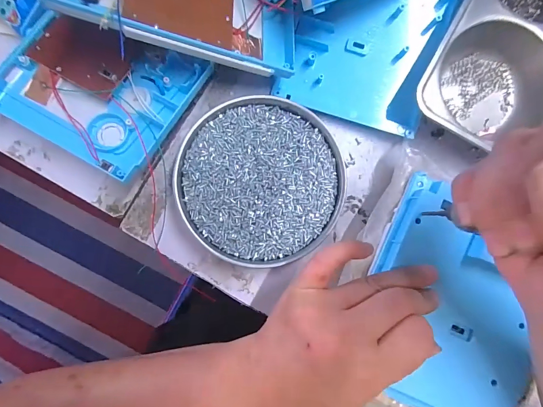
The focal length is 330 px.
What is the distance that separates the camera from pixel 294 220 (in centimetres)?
27.5

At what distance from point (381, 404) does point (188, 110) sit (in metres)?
0.287

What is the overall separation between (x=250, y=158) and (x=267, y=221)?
55mm

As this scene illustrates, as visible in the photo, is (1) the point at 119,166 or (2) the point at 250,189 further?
(2) the point at 250,189

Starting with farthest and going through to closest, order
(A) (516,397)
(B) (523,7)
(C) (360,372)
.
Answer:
(B) (523,7), (A) (516,397), (C) (360,372)

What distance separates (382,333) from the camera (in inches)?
7.27

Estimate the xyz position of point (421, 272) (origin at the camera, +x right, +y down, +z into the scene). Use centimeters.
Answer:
(10.1, 4.7, 22.2)

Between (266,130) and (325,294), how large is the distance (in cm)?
14.6

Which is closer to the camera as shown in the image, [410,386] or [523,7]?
[410,386]

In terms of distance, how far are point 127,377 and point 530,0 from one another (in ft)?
1.452

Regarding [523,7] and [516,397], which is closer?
[516,397]

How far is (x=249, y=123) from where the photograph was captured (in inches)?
10.94

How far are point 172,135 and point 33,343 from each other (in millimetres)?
898

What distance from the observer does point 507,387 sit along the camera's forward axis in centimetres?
23.0

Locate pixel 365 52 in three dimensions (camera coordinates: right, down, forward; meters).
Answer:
(0.082, -0.131, 0.286)

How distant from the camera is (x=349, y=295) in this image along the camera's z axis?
7.96 inches

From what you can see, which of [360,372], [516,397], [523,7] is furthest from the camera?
[523,7]

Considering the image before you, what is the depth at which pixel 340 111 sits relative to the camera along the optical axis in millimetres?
293

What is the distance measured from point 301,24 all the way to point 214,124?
0.370 feet

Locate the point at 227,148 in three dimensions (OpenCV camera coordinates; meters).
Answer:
(-0.037, -0.047, 0.277)

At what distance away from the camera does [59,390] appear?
0.229m

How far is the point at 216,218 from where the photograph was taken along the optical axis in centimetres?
27.9

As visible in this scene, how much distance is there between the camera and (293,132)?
28.0 cm
